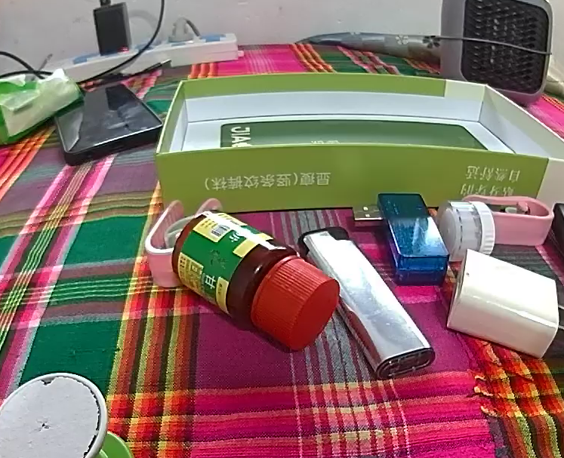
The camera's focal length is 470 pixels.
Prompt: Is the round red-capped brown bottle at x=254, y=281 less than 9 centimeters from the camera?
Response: No

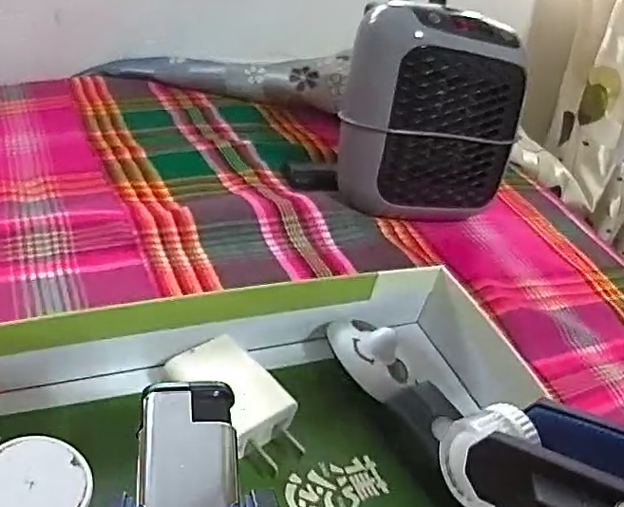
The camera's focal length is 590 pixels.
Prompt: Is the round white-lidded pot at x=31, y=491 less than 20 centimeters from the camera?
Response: Yes

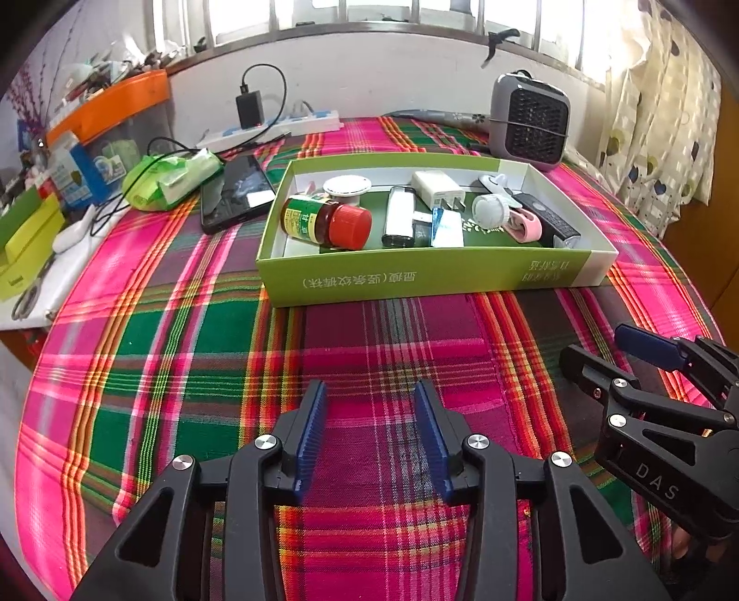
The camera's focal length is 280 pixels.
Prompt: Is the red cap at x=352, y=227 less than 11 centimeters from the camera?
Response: No

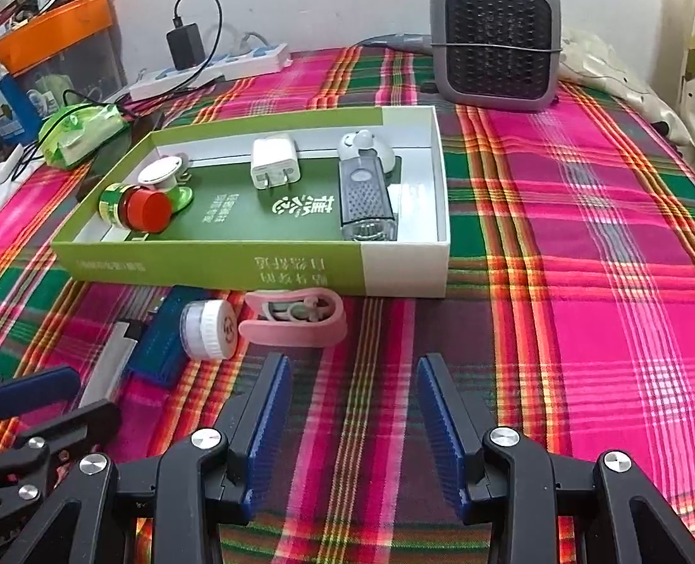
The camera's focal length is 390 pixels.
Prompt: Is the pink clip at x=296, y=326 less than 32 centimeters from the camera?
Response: Yes

